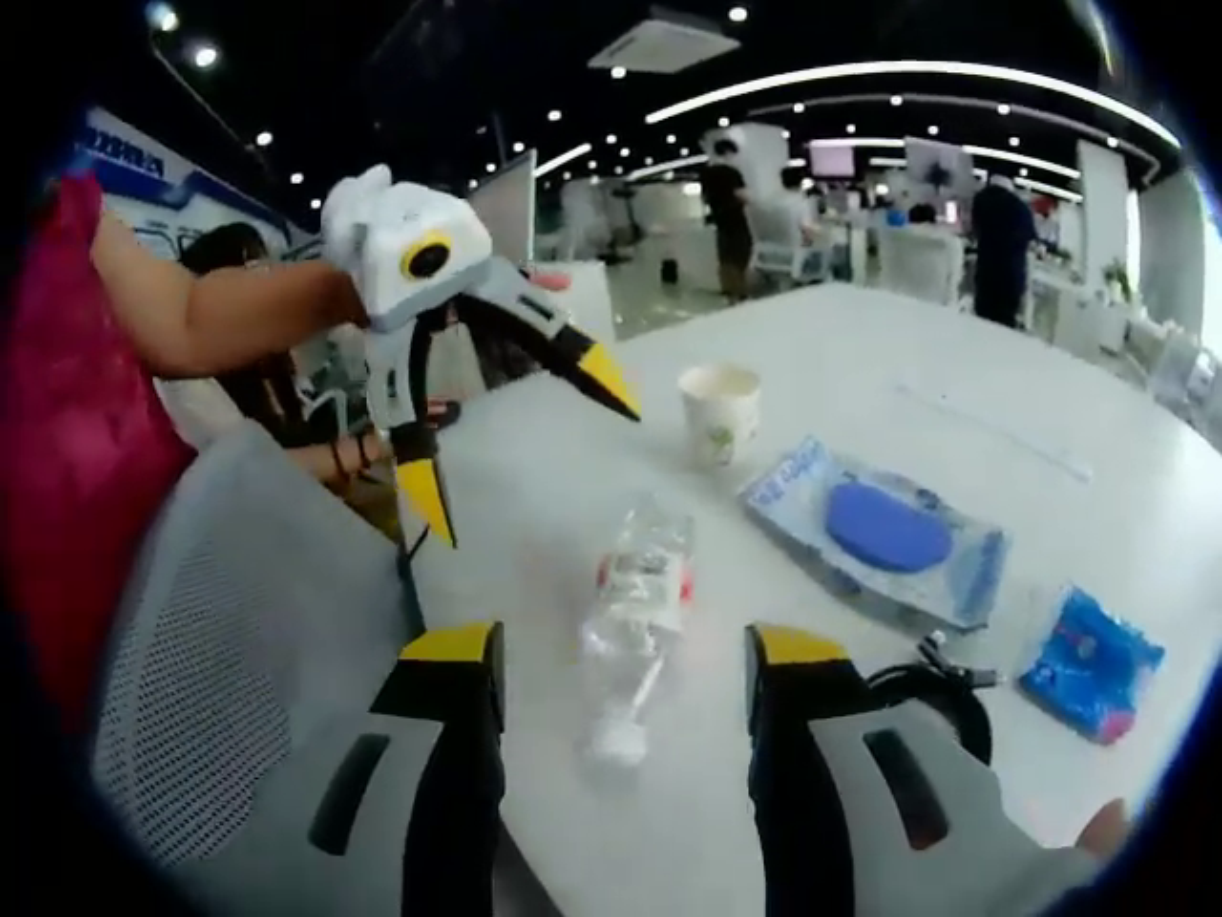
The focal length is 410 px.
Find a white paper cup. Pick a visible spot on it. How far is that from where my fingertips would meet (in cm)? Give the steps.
Where the fingertips would meet: at (653, 616), depth ~ 12.8 cm
White paper cup: at (711, 386), depth ~ 35.7 cm
Forward = object depth - fingertip depth = 35.7 - 12.8 = 22.9 cm
Right of the fingertips ~ 7.1 cm
Down from the fingertips ~ -11.3 cm
Distance = sqrt(forward**2 + right**2 + down**2) = sqrt(22.9**2 + 7.1**2 + (-11.3)**2) = 26.5 cm
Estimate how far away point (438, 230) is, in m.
0.155
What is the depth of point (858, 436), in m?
0.365
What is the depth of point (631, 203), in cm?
446.4
